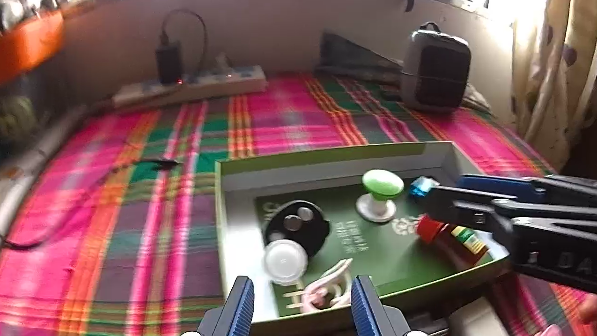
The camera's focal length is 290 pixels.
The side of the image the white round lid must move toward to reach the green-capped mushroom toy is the right.
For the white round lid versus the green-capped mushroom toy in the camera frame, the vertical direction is down.
